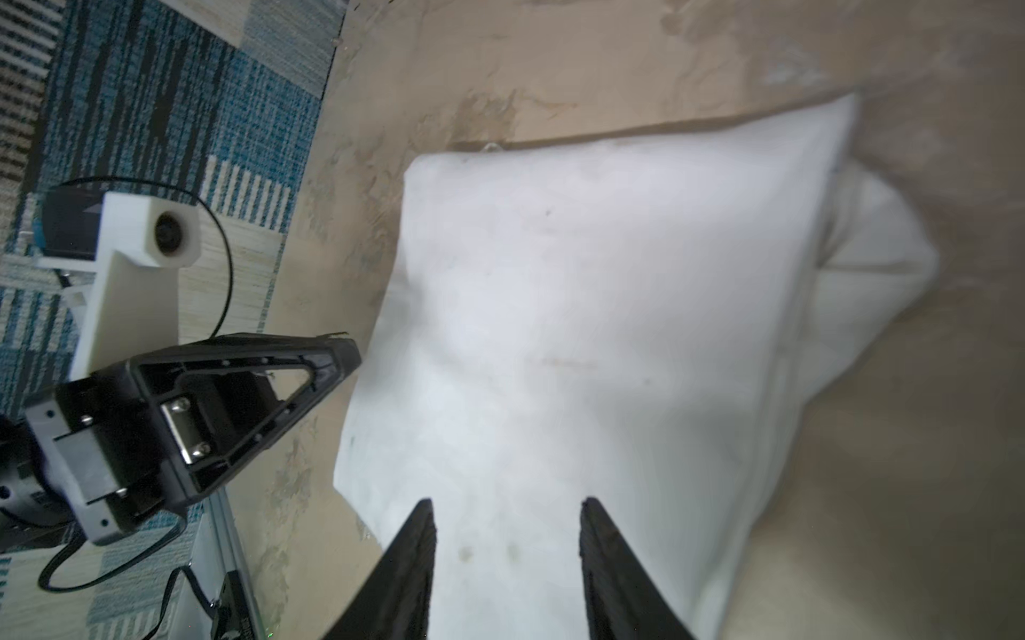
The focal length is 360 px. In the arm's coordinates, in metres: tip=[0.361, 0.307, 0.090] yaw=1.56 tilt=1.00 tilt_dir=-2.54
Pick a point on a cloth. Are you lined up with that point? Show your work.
Cloth: at (635, 292)
Spot straight below the gripper: (613, 492)
Gap right in the image ≈ 0.018 m
Gap up in the image ≈ 0.073 m
Image right, in the arm's axes = (cos(yaw), sin(yaw)) = (cos(1.56), sin(1.56)) = (0.011, 1.000)
Image up, in the arm's axes = (-sin(yaw), cos(yaw)) = (-1.000, 0.011)
Move = gap right * image right + gap up * image up = 0.018 * (0.011, 1.000) + 0.073 * (-1.000, 0.011) = (-0.073, 0.019) m
Goal = tip + move = (0.361, 0.307) + (-0.073, 0.019) = (0.288, 0.326) m
Length of the move = sqrt((-0.073)^2 + 0.019^2) = 0.075 m
Lined up (within 0.02 m)? 0.075 >= 0.02, so no
